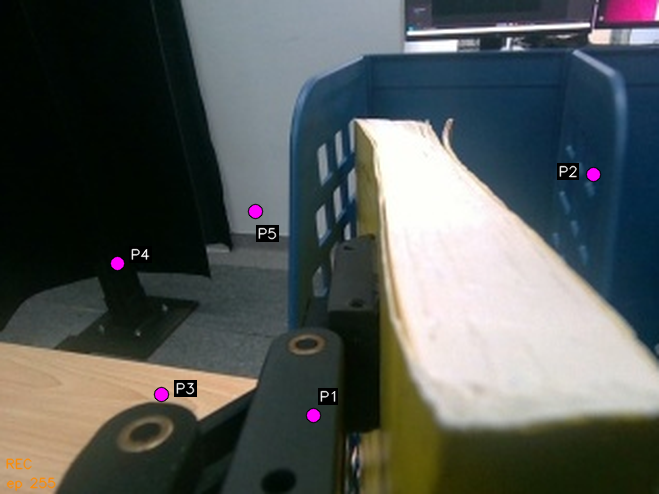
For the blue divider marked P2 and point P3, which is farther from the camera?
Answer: Point P3.
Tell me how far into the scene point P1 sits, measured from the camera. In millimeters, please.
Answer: 65 mm.
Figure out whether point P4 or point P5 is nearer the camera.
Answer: Point P4.
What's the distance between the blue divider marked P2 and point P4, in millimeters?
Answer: 1545 mm.
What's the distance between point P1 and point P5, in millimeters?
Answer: 1901 mm.
